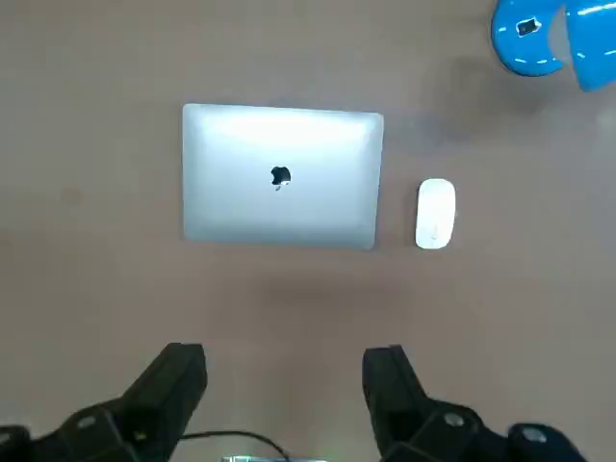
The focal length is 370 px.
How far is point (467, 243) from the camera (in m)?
0.607
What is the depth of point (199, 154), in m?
0.568
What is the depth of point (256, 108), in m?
0.558
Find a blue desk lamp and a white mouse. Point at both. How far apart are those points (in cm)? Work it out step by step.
Blue desk lamp: pixel (525, 39), depth ~ 53.6 cm
White mouse: pixel (435, 215), depth ~ 58.5 cm
Gap across the image ~ 27.7 cm
Depth gap = 58.5 - 53.6 = 4.9 cm
Straight-line distance = sqrt(gap across the image**2 + depth gap**2) = sqrt(27.7**2 + 4.9**2) = 28.1 cm
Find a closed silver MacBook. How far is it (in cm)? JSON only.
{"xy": [281, 175], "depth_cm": 57.5}
